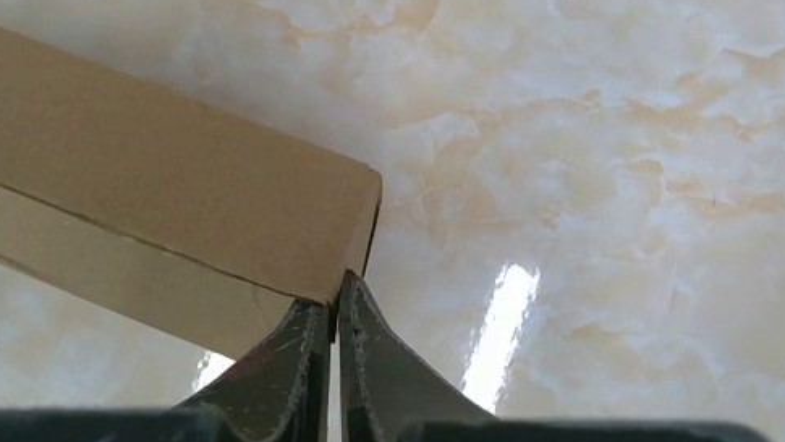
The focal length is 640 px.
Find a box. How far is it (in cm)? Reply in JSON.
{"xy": [78, 165], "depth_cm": 14.4}
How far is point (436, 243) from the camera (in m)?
0.253
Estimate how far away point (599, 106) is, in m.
0.254
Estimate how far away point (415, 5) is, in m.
0.256
